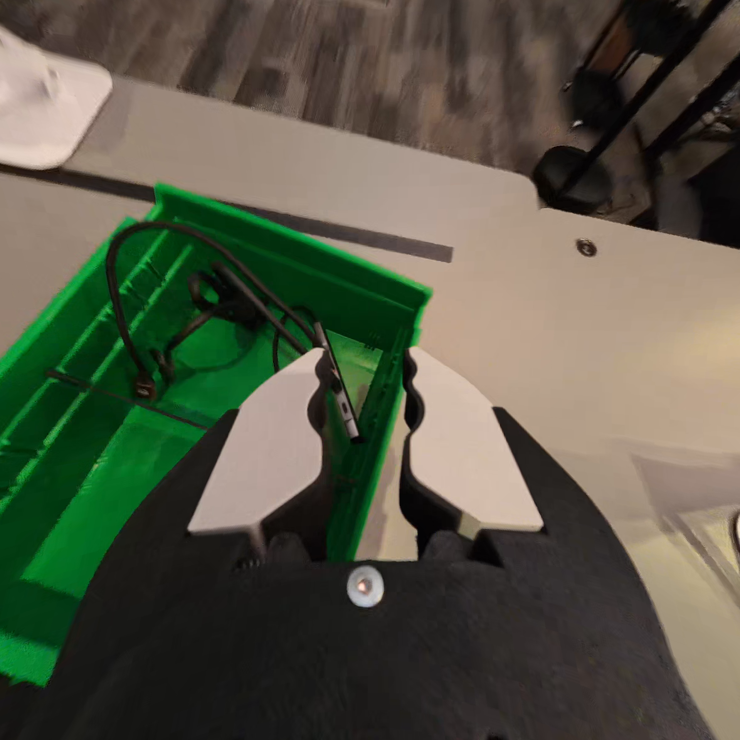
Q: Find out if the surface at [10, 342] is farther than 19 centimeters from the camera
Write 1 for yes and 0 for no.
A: 1
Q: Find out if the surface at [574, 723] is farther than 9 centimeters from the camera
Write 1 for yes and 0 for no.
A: 0
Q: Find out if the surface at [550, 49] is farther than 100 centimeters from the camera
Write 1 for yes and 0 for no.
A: 1
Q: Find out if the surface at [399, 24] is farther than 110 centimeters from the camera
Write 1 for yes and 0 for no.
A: 1
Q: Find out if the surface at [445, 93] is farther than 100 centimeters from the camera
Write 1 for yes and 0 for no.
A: 1
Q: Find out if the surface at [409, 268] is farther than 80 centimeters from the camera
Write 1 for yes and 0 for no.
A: 0
